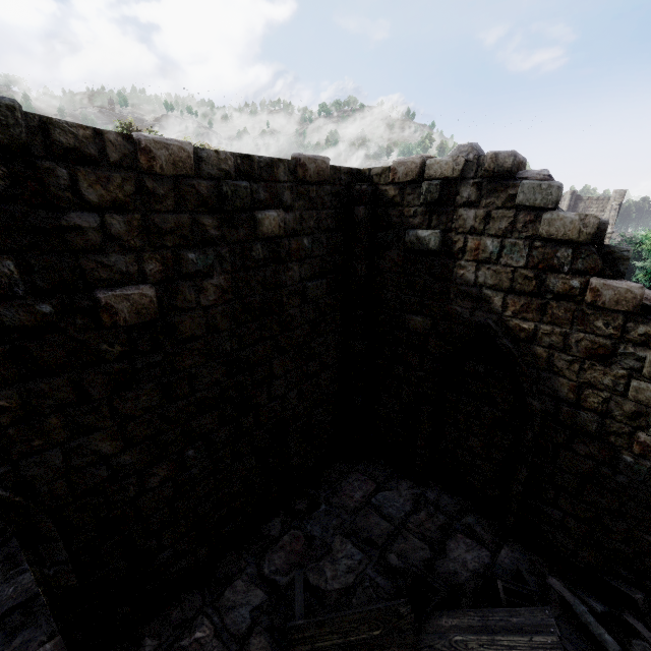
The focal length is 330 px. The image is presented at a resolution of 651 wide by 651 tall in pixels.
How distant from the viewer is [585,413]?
5.16 m

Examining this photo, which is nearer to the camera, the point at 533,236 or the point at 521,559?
the point at 533,236

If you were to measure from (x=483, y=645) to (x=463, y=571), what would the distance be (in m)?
1.53

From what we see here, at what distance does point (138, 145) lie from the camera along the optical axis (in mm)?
3371

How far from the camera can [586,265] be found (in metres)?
4.75

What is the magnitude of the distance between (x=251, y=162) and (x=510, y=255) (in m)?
4.28

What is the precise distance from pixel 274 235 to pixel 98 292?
2.53 m

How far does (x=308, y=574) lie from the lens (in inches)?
230

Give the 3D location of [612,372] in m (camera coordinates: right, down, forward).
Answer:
(4.29, 0.71, 4.86)

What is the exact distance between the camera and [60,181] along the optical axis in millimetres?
3021

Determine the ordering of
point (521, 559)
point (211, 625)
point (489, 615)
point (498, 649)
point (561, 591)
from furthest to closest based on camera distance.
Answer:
point (521, 559) → point (561, 591) → point (211, 625) → point (489, 615) → point (498, 649)

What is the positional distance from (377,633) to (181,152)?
687 centimetres

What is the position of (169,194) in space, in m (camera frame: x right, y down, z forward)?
(-1.81, -1.52, 3.78)

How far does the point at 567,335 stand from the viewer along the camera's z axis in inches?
200

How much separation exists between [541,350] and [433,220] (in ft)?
9.47

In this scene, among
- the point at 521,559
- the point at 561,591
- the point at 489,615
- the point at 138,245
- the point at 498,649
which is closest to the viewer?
the point at 138,245

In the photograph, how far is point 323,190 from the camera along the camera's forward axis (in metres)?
5.86

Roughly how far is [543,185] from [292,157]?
3820 mm

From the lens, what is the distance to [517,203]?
505cm

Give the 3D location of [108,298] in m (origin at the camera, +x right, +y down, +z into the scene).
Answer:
(-2.33, -0.29, 3.49)

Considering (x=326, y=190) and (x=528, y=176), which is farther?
(x=326, y=190)

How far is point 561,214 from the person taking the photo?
4.74 meters
